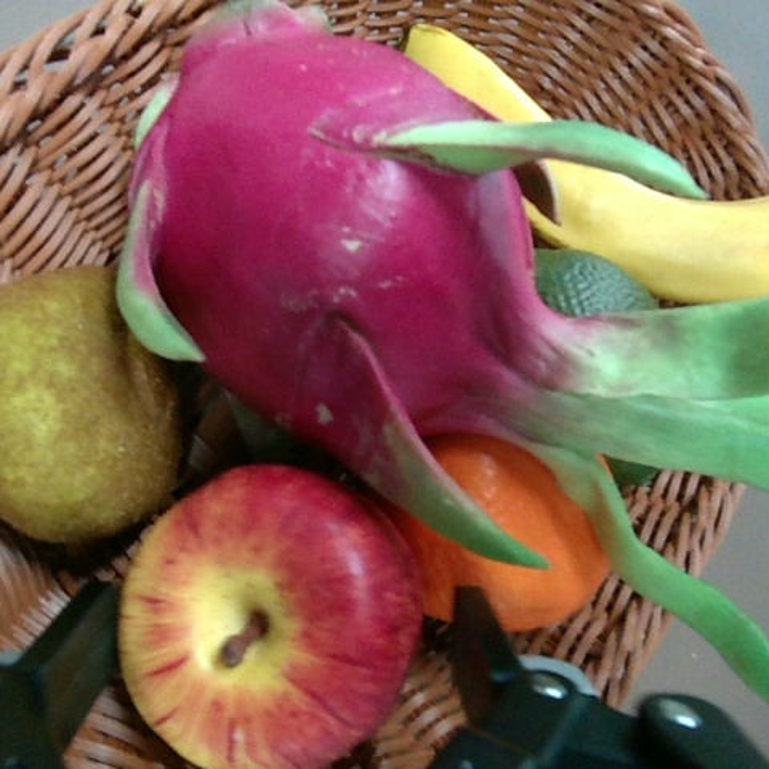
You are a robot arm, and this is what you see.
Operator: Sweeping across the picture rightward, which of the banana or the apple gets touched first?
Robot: the apple
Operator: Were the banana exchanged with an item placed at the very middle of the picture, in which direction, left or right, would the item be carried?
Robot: right
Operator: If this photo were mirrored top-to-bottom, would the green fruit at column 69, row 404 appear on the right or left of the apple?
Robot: left
